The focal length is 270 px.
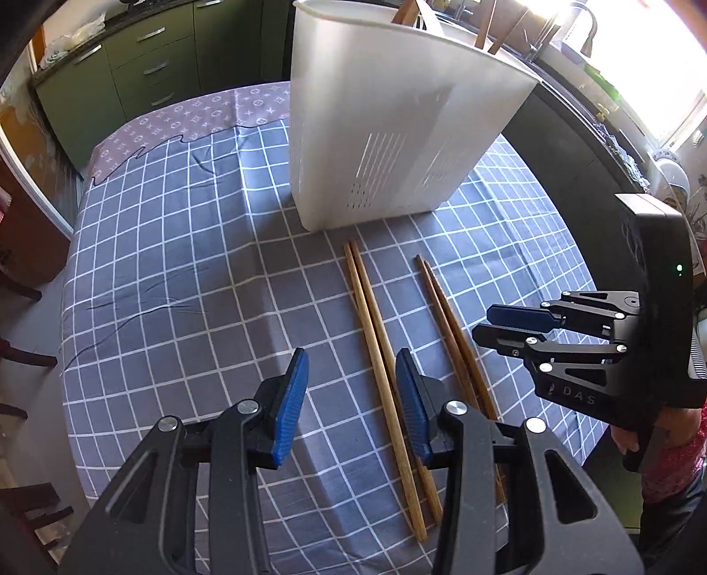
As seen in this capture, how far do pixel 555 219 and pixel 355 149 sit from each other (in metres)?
0.333

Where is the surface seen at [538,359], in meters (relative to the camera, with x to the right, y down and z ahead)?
(0.110, 0.041, 0.128)

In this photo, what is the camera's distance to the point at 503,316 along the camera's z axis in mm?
187

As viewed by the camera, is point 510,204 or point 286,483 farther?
point 510,204

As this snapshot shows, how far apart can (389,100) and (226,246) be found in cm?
15.2

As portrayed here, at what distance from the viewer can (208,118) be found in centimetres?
24.0

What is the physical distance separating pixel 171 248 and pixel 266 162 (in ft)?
0.384

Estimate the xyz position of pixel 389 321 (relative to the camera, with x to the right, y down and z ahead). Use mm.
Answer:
(28, 23, 194)

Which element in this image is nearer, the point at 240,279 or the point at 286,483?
the point at 286,483

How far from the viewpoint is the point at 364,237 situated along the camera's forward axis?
0.706 feet

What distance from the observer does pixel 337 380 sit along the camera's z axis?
0.563ft

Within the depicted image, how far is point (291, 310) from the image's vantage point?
0.599 feet

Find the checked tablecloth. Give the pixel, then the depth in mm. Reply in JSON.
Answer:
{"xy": [186, 274], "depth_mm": 176}

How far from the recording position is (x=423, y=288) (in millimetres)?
209

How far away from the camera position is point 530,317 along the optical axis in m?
0.168

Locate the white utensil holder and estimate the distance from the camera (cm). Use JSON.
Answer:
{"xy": [389, 133], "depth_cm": 12.8}

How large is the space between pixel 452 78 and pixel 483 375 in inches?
8.06

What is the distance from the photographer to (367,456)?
15.6 cm

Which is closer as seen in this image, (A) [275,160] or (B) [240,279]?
(B) [240,279]
